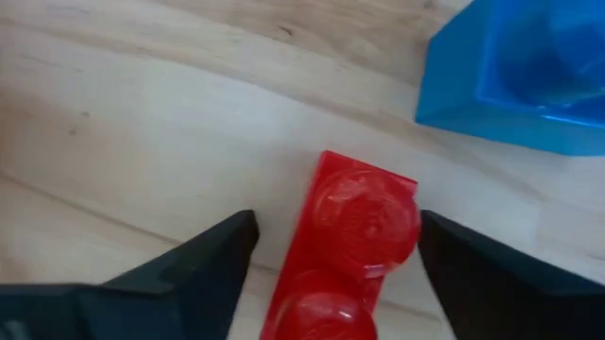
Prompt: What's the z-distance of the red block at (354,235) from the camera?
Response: 7.4 centimetres

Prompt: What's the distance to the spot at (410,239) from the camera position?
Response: 7.6 centimetres

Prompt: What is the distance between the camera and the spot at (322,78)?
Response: 9.7 centimetres

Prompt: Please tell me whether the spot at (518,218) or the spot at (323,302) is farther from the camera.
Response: the spot at (518,218)

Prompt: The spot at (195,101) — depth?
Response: 9.6 centimetres

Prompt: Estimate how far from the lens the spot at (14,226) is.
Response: 9.4 centimetres

